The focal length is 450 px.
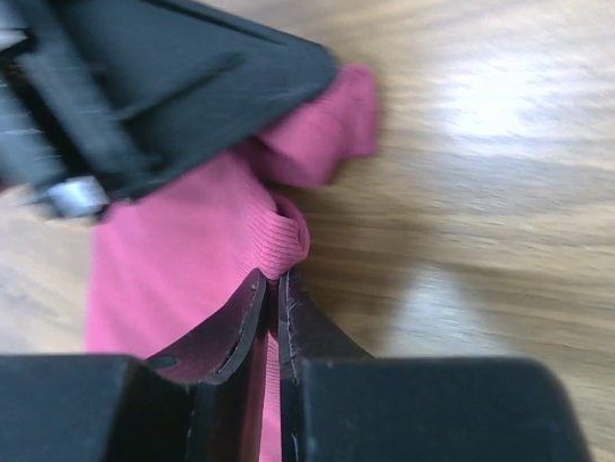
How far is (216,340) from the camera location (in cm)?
8.6

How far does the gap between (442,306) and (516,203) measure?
46 millimetres

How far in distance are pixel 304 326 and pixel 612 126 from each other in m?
0.107

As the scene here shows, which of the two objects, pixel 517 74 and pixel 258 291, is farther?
pixel 517 74

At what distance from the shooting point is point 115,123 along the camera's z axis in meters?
0.123

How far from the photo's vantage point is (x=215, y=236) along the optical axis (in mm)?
214

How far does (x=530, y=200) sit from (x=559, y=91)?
0.034 meters

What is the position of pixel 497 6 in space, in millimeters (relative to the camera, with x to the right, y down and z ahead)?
(60, -72, 142)

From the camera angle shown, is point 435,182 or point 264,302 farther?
point 435,182

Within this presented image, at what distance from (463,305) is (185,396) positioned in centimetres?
13.9

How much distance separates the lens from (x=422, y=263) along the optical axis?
0.172 metres

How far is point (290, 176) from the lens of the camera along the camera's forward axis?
0.178 meters

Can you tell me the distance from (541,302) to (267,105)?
11.1cm

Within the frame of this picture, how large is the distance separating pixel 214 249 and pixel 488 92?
136 millimetres

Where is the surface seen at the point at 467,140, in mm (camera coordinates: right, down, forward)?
(55, -31, 155)

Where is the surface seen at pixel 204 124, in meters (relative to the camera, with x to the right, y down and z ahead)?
(-0.033, -0.034, 0.142)

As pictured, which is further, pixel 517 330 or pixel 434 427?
pixel 517 330

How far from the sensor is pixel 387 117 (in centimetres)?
17.1

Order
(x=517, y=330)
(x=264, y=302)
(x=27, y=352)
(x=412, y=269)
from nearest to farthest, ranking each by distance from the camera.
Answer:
(x=264, y=302) → (x=517, y=330) → (x=412, y=269) → (x=27, y=352)

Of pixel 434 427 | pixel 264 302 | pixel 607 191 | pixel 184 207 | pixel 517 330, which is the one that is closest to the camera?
pixel 434 427

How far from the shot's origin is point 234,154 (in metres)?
0.183

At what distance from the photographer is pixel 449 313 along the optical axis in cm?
16.8

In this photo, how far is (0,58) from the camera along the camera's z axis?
110 millimetres
